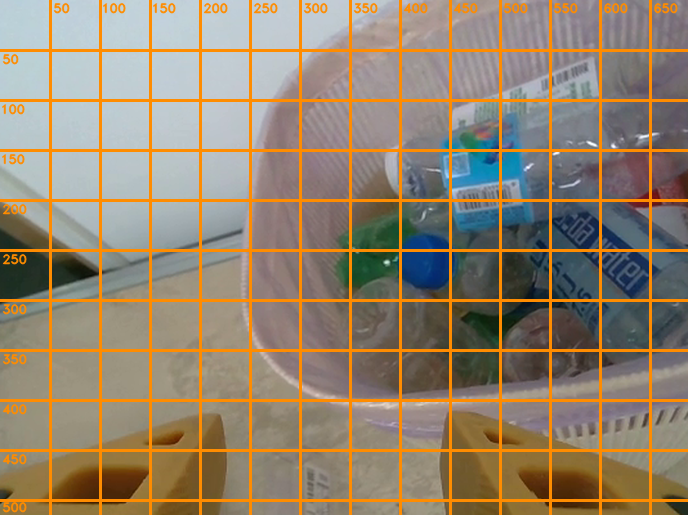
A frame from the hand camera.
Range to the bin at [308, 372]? around 21.6 cm
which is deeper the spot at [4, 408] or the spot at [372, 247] the spot at [4, 408]
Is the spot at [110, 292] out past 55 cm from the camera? yes
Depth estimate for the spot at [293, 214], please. around 30.4 cm
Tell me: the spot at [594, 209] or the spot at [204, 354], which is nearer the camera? the spot at [594, 209]
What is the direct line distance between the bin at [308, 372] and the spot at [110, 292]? around 66.0 cm
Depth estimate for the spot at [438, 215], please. around 27.2 cm
